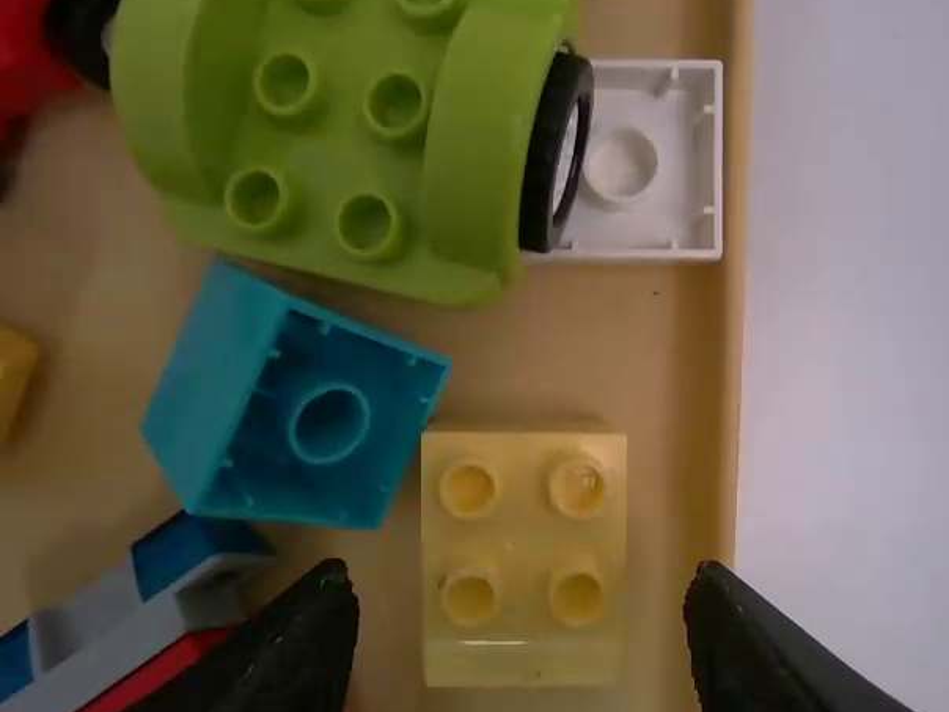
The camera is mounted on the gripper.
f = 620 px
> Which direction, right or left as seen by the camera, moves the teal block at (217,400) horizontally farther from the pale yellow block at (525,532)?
left
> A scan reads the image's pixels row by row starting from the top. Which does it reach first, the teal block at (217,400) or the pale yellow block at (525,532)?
the teal block
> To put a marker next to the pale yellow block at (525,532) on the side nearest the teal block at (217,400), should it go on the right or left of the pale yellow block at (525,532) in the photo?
left
